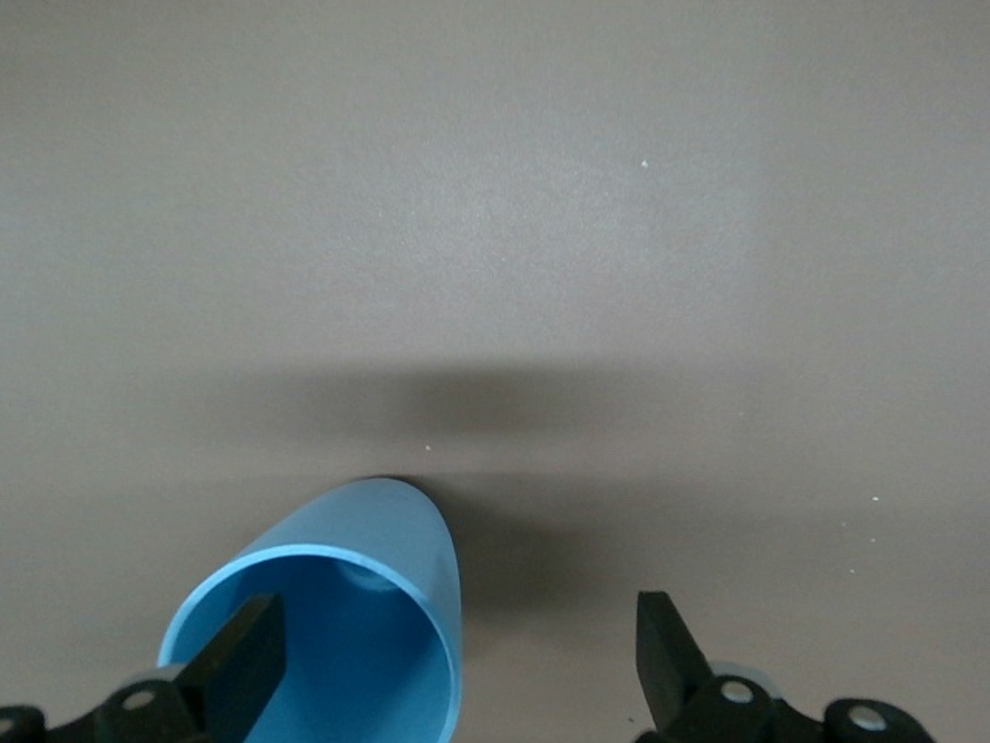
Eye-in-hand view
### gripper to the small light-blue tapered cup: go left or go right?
left

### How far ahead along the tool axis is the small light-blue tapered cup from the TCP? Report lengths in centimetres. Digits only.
5.5

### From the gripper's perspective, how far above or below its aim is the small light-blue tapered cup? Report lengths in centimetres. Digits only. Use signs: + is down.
5.1

